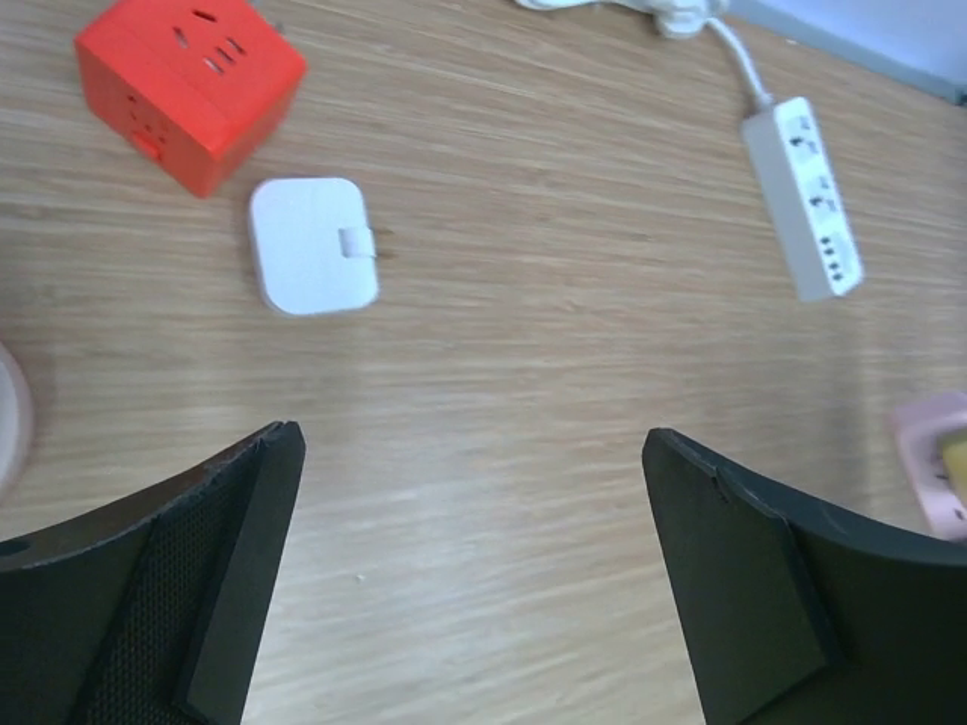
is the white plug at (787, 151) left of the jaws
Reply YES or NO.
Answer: NO.
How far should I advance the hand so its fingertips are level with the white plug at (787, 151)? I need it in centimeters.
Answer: 33.0
